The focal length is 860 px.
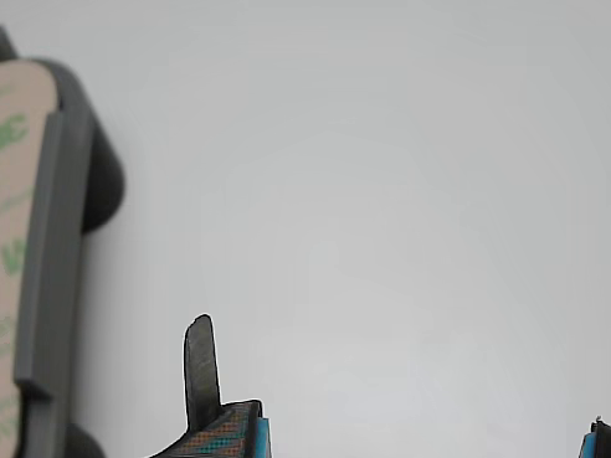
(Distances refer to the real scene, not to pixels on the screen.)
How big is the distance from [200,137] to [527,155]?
12.8cm

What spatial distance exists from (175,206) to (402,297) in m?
0.094

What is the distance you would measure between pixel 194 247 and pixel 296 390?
6.8 cm

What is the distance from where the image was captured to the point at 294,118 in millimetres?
337

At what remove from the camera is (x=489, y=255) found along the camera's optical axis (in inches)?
11.81

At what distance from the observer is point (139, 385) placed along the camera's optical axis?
11.58 inches

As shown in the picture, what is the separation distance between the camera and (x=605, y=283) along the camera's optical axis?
0.945ft

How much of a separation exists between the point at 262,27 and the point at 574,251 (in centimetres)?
16.3

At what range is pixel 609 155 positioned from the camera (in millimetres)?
312

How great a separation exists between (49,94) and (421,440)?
0.178 m

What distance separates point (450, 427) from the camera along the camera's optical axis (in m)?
0.273

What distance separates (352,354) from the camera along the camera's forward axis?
0.290 m

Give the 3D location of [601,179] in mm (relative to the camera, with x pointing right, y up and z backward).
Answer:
(112, 20, -308)

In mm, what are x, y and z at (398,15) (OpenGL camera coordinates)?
(39, 92, -356)

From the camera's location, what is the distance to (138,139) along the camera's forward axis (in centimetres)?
34.1

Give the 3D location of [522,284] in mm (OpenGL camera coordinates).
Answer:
(76, -19, -293)

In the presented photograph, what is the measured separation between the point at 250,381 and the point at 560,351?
106 millimetres

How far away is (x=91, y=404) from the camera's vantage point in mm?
293
